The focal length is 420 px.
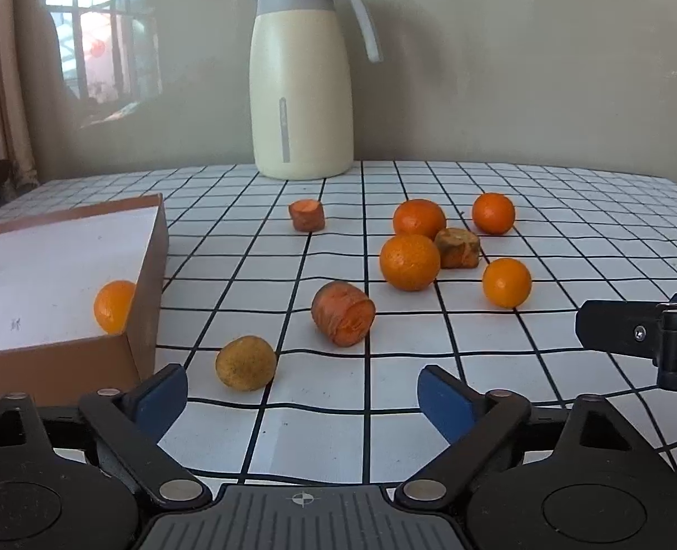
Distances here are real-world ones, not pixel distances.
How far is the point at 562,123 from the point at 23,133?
3.161ft

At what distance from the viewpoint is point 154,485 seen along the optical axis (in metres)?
0.059

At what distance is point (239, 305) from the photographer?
10.17 inches

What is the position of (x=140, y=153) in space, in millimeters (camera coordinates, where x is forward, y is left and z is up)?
(634, 336, 210)

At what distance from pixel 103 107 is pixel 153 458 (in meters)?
0.727

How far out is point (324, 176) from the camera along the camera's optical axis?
510 mm

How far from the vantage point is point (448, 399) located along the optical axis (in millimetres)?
115

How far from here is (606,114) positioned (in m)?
0.562

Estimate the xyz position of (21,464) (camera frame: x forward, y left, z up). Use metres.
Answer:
(0.053, 0.057, -0.035)

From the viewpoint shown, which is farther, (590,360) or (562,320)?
(562,320)

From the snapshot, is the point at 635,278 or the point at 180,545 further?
the point at 635,278

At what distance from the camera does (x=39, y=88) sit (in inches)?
22.62

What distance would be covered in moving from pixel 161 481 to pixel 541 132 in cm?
69.1

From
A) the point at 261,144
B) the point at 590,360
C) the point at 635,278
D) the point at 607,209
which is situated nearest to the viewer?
the point at 590,360

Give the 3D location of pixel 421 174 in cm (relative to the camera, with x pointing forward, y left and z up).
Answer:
(52.1, -10.8, 12.9)

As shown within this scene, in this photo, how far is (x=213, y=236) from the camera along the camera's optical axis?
36.2 cm

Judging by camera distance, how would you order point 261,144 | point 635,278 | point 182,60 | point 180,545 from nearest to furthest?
point 180,545 < point 635,278 < point 261,144 < point 182,60

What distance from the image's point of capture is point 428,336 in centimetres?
22.6

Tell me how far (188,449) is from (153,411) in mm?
65

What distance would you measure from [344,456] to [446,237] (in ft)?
0.601

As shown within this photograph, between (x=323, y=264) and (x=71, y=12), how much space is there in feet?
2.227

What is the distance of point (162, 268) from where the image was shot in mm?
286

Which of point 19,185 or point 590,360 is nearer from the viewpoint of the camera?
point 590,360
